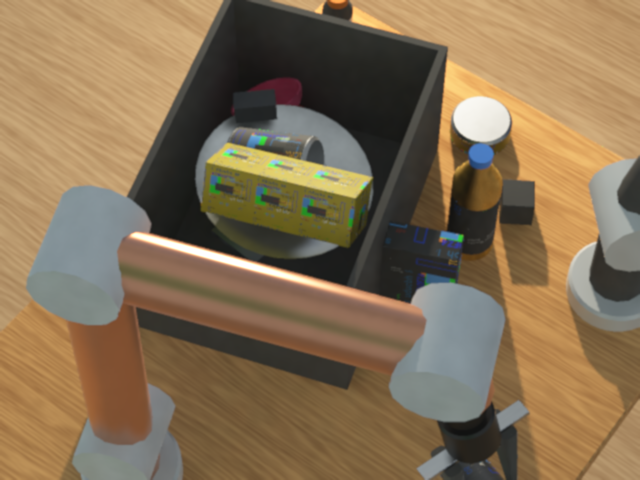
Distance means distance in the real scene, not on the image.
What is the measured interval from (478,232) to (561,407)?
24.9 cm

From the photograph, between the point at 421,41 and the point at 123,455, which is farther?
the point at 421,41

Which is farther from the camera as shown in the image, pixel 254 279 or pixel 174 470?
pixel 174 470

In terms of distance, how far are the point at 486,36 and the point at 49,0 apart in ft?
3.19

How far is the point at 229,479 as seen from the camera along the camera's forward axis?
2.02 m

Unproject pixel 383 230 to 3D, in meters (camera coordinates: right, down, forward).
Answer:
(0.077, -0.012, 2.011)

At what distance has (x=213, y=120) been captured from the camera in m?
2.24

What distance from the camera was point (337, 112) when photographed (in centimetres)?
229.1

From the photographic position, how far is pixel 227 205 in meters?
2.00

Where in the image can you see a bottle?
[475,202]

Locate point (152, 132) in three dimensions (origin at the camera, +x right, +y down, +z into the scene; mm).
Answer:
(-353, -226, 3482)

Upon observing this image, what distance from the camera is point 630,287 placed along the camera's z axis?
6.870 ft

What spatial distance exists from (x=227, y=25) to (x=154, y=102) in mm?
1372

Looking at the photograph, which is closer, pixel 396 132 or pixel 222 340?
pixel 222 340

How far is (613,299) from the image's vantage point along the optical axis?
2.12m

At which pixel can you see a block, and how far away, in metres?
[517,202], 2.195 metres

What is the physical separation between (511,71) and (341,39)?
1467 millimetres

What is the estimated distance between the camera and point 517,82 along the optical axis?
139.88 inches

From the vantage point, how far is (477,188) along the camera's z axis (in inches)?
81.54
